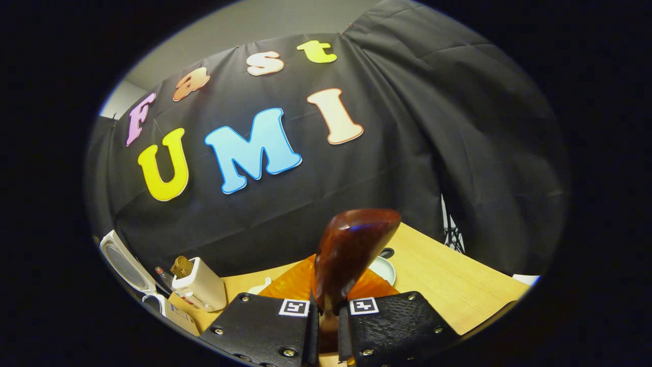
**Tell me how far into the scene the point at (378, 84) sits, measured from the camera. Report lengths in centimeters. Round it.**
62cm

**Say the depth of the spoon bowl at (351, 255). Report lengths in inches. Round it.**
2in

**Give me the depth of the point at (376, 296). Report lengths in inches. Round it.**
3in

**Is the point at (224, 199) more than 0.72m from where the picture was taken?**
nope

